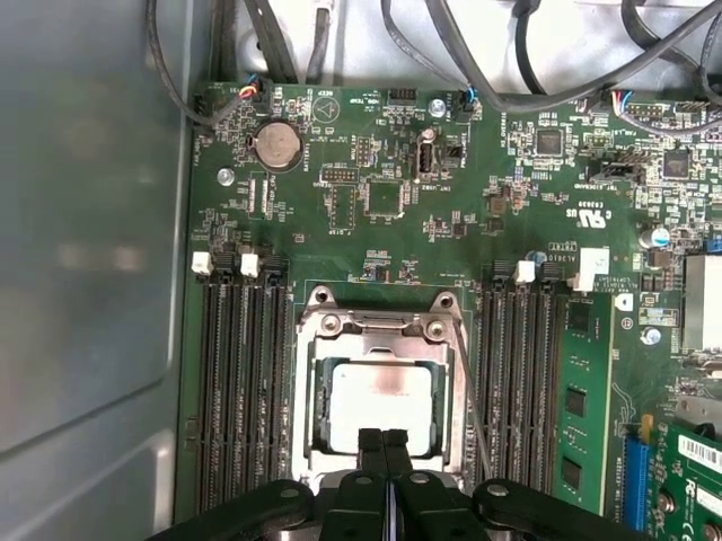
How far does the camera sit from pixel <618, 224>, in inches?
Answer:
Pixel <618, 224> sits about 7.9 in away.
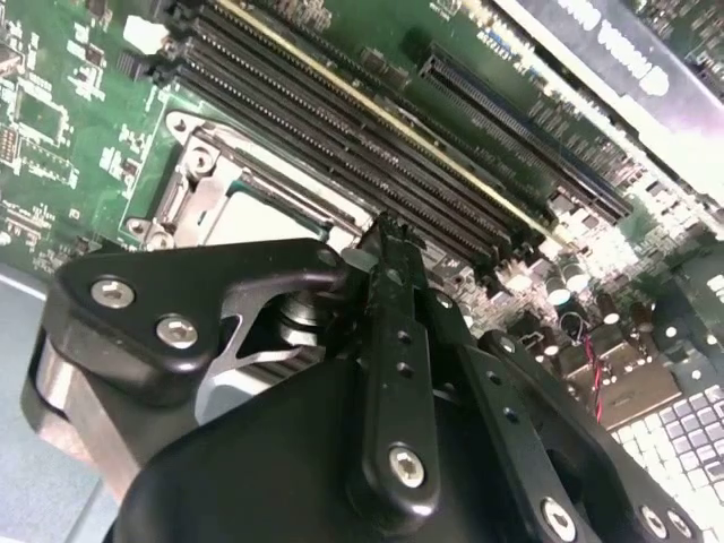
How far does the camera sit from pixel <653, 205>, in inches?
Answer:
Pixel <653, 205> sits about 6.4 in away.
